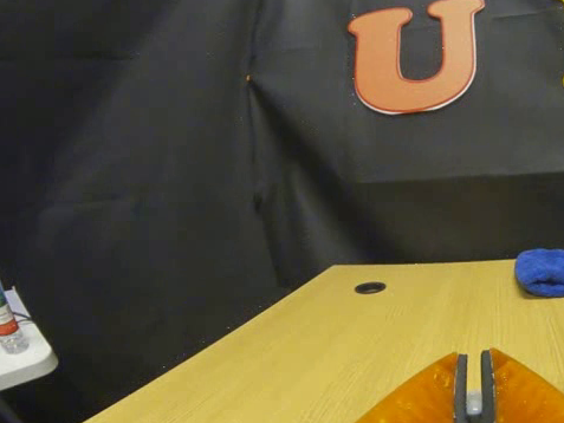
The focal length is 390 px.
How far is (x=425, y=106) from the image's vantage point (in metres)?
0.682

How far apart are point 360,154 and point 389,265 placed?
0.269m

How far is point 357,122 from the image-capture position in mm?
775

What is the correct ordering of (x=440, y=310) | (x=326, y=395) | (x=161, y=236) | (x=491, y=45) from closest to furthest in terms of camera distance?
(x=326, y=395), (x=440, y=310), (x=491, y=45), (x=161, y=236)

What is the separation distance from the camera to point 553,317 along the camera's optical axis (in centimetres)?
34.6

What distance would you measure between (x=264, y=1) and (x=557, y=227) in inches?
38.32

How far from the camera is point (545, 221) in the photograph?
551mm

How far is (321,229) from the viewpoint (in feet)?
2.849

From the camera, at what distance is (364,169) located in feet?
2.530

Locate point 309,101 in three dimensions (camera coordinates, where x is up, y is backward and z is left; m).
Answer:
(0.280, -0.836, -0.048)

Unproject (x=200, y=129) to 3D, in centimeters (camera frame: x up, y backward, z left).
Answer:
(20.3, -85.9, 20.4)

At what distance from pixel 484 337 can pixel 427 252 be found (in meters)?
0.374

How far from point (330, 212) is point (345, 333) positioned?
1.423 feet

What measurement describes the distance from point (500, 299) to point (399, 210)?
1.079ft

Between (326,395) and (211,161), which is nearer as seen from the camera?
(326,395)

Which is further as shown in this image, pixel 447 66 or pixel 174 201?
pixel 174 201

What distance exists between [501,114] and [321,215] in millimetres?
467

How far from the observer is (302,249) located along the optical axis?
0.903 m

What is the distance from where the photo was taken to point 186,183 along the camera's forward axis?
33.31 inches

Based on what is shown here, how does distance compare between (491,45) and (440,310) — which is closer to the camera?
(440,310)

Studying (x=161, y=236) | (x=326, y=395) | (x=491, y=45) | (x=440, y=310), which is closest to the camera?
(x=326, y=395)

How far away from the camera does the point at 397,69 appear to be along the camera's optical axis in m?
0.716

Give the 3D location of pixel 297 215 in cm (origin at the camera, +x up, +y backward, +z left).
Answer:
(-1.1, -89.6, -3.6)
